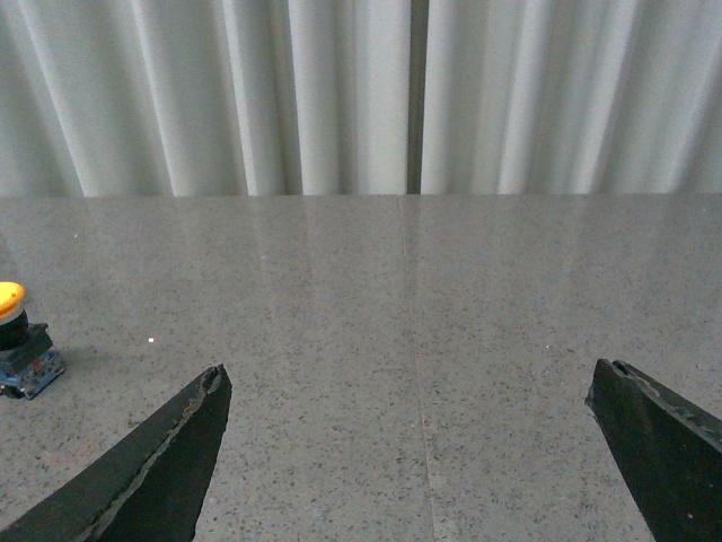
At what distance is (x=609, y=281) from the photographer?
0.445 metres

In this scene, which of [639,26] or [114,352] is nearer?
[114,352]

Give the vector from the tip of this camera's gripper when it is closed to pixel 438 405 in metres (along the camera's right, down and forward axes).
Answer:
(0.045, 0.066, 0.207)

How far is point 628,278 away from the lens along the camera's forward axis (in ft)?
1.479

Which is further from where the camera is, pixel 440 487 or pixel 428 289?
pixel 428 289

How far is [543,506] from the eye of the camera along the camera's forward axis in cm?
24.4

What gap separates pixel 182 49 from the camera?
1.954 ft

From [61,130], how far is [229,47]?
0.302 m

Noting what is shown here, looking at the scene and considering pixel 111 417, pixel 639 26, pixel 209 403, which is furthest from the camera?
pixel 639 26

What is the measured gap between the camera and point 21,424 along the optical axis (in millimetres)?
298

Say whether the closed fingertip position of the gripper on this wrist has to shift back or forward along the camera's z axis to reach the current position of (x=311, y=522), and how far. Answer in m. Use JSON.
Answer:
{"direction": "forward", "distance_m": 0.138}

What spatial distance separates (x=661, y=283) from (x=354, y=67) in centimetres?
46.1

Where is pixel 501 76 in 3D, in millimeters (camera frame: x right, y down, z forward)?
(190, -272, 608)

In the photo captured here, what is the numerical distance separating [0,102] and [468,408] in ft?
2.481

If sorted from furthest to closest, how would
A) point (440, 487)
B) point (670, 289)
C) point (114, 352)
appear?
point (670, 289) → point (114, 352) → point (440, 487)

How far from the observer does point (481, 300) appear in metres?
0.419

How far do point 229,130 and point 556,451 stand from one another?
24.13 inches

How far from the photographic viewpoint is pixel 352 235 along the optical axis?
0.545 meters

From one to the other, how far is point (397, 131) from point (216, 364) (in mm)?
437

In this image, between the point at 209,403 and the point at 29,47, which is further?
the point at 29,47

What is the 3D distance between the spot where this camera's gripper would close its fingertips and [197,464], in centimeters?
4.4

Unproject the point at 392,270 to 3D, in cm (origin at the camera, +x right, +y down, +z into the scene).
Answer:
(3.2, -0.6, 47.0)

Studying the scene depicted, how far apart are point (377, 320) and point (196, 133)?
1.444ft

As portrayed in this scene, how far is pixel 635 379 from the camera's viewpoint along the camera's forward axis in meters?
0.088

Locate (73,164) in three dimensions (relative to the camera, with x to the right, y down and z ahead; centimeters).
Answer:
(-45.0, -17.5, 69.6)

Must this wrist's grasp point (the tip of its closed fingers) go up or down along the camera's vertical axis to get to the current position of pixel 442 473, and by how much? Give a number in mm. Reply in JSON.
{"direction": "down", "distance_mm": 93}

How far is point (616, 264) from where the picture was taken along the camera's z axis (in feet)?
1.555
